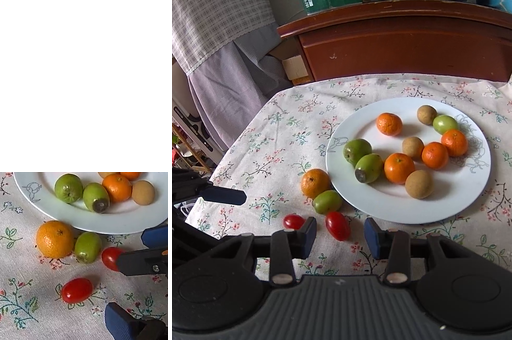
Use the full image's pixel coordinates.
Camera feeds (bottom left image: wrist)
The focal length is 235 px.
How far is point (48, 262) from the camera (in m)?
0.215
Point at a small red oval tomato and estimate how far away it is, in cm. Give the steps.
Location: (76, 290)
Edge pixels: (62, 299), (91, 282)
Apparent span = sqrt((91 - 62)^2 + (299 - 282)^2) = 34 px
Real span ≈ 2.8 cm
Distance = focal length * real span / apparent span = 235 * 2.8 / 34 = 19.4 cm
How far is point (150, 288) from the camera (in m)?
0.201
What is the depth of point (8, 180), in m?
0.269
